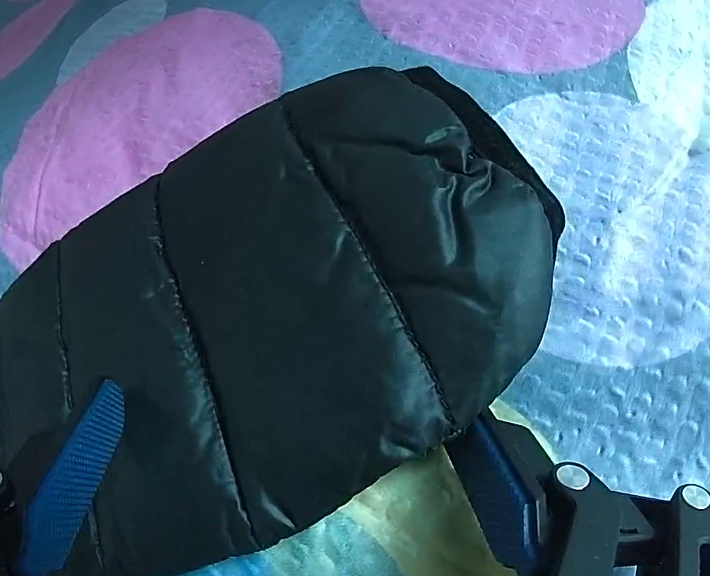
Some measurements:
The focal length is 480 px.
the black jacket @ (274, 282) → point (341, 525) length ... 6.5 centimetres.
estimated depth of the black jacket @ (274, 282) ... 11.6 centimetres.
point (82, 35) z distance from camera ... 26.4 centimetres.
